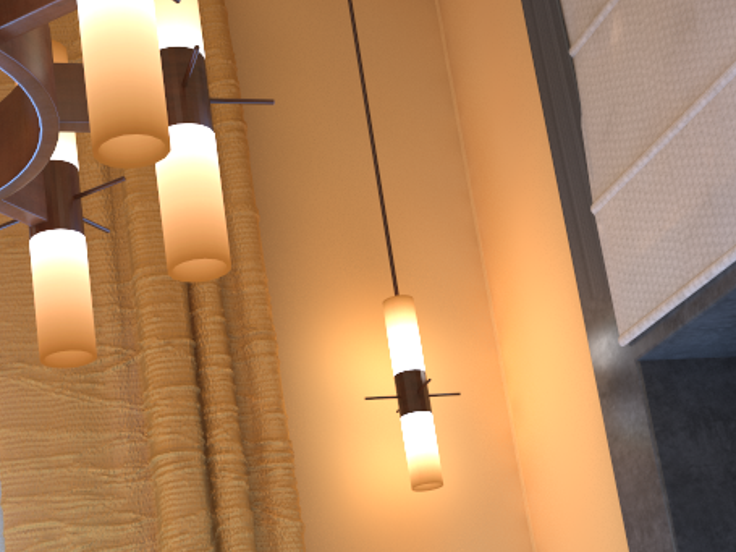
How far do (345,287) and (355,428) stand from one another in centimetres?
42

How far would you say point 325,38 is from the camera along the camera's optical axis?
14.7 ft

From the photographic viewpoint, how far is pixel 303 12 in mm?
4484

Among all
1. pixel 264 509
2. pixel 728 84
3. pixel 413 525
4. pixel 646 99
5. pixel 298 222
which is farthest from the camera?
pixel 298 222

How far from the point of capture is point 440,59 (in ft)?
15.0

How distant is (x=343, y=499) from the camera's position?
12.8 feet

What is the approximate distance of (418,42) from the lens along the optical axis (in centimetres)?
457

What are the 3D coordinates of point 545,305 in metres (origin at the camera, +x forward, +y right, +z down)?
(3.93, 0.49, 0.08)

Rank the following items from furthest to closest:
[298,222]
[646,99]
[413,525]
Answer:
1. [298,222]
2. [413,525]
3. [646,99]

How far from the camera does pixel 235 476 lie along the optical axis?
3.60m

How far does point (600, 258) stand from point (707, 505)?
26.3 inches

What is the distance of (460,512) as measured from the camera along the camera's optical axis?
13.1ft

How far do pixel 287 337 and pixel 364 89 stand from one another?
0.75m

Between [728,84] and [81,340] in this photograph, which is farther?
[728,84]

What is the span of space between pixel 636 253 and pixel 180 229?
1679 millimetres

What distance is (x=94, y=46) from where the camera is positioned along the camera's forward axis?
5.31 ft

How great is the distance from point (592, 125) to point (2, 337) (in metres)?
1.57

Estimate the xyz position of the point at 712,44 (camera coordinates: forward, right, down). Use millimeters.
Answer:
(3073, 723, -481)

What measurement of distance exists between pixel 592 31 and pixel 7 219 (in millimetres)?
1568

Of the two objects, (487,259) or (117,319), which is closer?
(117,319)

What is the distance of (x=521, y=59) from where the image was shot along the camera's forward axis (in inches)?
160

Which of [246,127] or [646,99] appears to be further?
[246,127]

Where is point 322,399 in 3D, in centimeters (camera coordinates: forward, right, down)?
(400, -13, 34)
